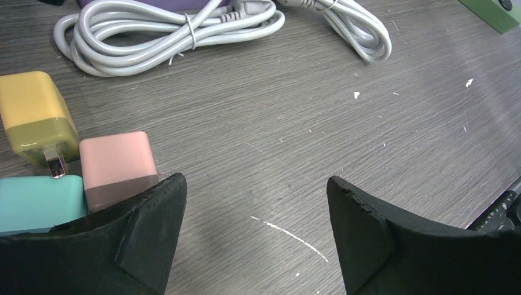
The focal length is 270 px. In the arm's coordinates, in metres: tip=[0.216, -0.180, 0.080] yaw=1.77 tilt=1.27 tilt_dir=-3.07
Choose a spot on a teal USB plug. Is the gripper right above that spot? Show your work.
Teal USB plug: at (42, 200)
Where the gripper would land: (225, 201)
Offset right in the picture: about -0.107 m
Offset up in the picture: about -0.012 m
Picture right, in the arm's axes = (cos(yaw), sin(yaw)) = (cos(1.77), sin(1.77)) = (-0.198, 0.980)
Picture up, in the arm's axes = (-sin(yaw), cos(yaw)) = (-0.980, -0.198)
Move = offset right * picture right + offset up * picture up = -0.107 * (-0.198, 0.980) + (-0.012) * (-0.980, -0.198) = (0.033, -0.102) m
New position = tip + move = (0.216, -0.180) + (0.033, -0.102) = (0.249, -0.282) m
Length of the move = sqrt(0.033^2 + (-0.102)^2) = 0.107 m
Lined up (within 0.02 m)? 0.107 >= 0.02, so no
